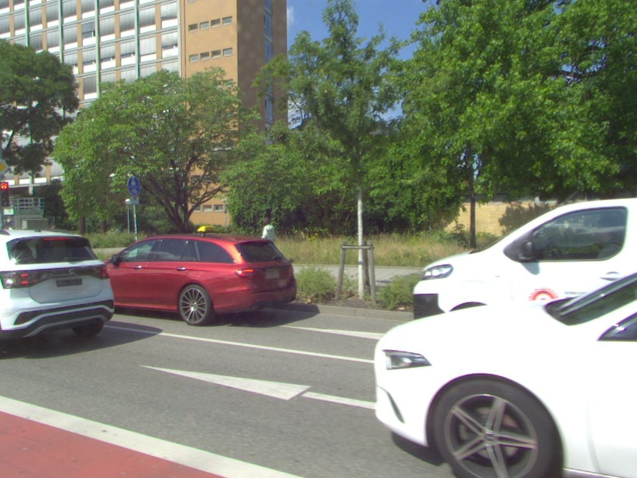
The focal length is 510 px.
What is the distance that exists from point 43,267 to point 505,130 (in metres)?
10.8

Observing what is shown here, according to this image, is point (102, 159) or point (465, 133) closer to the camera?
point (465, 133)

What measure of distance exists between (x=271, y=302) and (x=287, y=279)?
735 millimetres

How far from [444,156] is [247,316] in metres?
9.60

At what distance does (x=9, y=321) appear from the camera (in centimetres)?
570

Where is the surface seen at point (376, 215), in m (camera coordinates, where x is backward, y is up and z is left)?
(-29.19, 1.26, -3.21)

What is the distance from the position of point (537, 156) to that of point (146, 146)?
15.3 meters

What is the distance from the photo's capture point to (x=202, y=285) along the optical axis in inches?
322

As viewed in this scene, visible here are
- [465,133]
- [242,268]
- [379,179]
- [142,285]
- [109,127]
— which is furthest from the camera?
[379,179]

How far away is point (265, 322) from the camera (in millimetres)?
8641

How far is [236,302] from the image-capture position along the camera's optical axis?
26.1 feet

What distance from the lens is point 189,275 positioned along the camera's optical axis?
830 cm

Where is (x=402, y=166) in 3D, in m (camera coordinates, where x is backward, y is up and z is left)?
(-28.38, 3.79, -4.53)

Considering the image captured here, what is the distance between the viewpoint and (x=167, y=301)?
8.47 metres

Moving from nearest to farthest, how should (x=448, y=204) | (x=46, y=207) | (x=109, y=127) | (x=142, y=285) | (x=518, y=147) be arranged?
(x=142, y=285), (x=518, y=147), (x=109, y=127), (x=448, y=204), (x=46, y=207)

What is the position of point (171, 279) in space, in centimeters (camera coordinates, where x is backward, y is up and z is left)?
(-844, -66, 252)

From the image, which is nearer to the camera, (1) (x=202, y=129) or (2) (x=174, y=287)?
(2) (x=174, y=287)

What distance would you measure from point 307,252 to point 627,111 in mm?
11467

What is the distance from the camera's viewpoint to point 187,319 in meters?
8.29

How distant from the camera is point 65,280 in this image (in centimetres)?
634

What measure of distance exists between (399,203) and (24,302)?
23.8 metres

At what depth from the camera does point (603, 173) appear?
1480 cm
